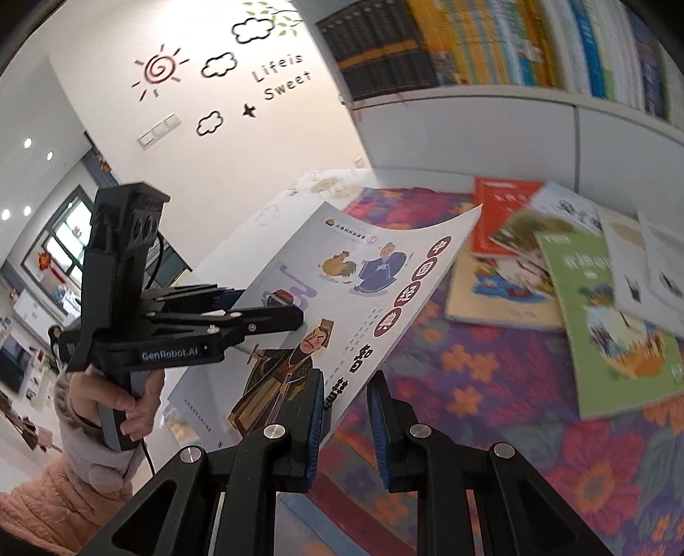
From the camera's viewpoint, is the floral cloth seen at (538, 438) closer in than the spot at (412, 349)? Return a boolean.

True

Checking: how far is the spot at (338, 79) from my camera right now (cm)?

53.2

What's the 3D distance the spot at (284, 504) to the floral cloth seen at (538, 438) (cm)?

24.3

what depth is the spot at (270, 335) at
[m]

0.198

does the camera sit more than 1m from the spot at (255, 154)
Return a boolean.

True

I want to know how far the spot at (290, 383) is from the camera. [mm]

165

